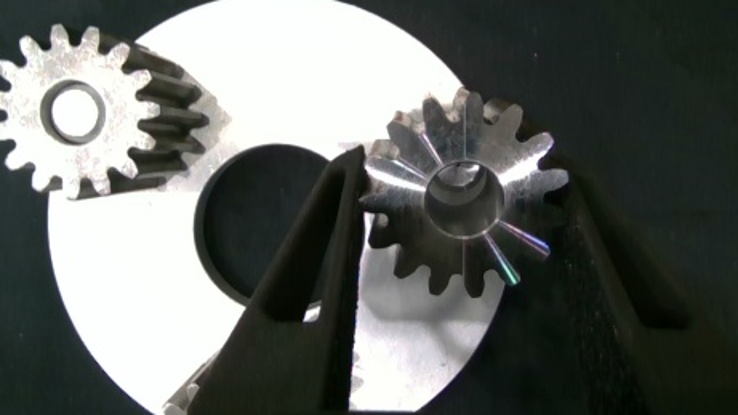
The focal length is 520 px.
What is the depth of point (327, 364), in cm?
7.1
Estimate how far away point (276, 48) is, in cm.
15.1
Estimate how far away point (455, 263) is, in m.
0.11
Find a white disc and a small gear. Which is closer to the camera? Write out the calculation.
White disc: pixel (306, 69), depth ≈ 15.1 cm
Small gear: pixel (100, 120), depth ≈ 12.4 cm
Comparison: 12.4 < 15.1
Answer: small gear
